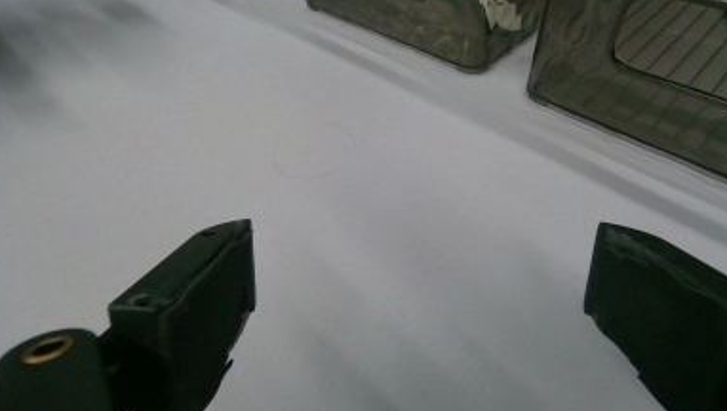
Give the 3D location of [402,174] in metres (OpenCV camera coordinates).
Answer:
(0.017, -0.013, 0.177)

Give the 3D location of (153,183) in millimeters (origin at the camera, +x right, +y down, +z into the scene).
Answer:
(-96, -10, 191)

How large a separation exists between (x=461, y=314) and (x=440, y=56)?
0.149 m

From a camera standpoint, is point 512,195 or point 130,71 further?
point 130,71

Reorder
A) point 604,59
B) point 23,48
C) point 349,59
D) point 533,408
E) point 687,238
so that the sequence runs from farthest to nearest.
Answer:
point 23,48, point 349,59, point 604,59, point 687,238, point 533,408

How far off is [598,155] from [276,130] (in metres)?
0.147

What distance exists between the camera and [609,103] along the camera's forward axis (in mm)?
171

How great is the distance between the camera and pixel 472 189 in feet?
0.549

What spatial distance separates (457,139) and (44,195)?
0.192 metres

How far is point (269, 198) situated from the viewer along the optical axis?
17.7cm

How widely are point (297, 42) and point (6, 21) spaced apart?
0.796ft

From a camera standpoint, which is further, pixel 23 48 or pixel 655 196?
pixel 23 48

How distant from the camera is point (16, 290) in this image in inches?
6.36

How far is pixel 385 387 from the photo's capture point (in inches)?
4.81

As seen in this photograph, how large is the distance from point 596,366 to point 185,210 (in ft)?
0.535

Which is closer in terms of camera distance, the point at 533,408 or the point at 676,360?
the point at 676,360

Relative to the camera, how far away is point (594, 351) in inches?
4.78

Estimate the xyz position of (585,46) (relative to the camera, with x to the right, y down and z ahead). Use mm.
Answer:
(91, -65, 166)

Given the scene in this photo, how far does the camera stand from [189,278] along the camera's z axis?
0.068 meters

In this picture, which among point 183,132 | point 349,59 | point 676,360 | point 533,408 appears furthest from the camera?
point 349,59

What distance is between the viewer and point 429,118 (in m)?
0.199

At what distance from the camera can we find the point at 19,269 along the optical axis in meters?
0.168

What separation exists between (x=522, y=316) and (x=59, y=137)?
0.241 metres
